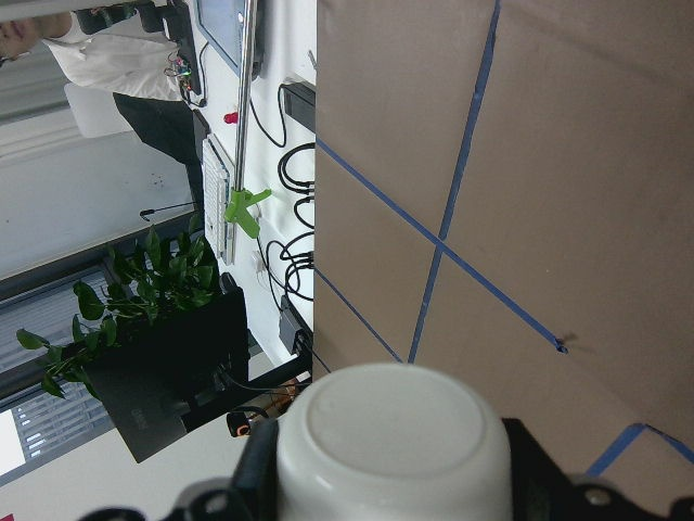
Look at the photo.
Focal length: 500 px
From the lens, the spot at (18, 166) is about 123.9 inches away.
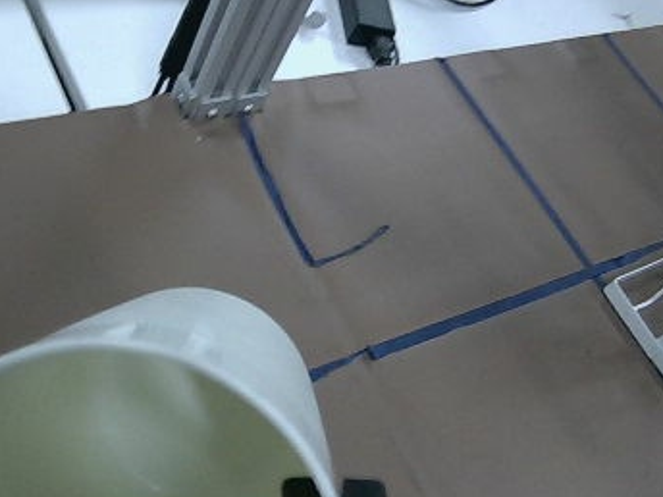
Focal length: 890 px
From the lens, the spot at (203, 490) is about 8.4 inches away.
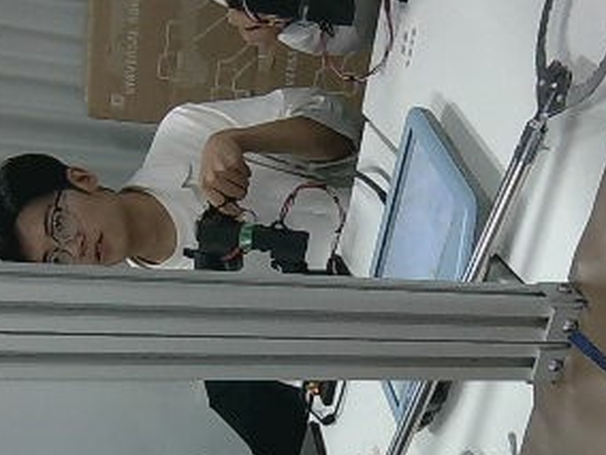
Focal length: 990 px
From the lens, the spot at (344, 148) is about 62.4 inches away.
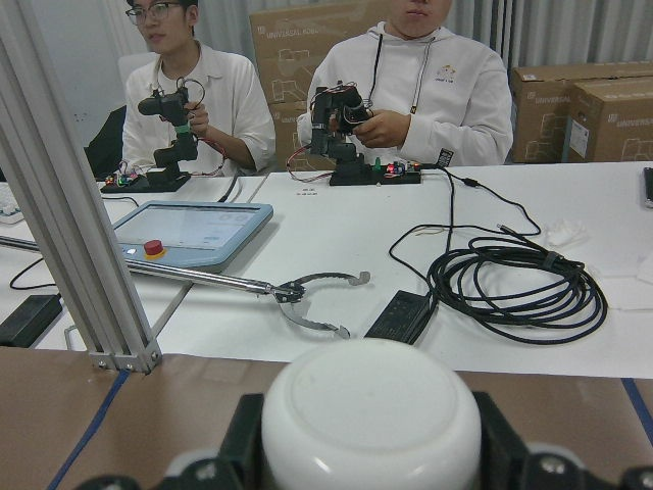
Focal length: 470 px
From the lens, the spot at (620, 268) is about 26.7 inches away.
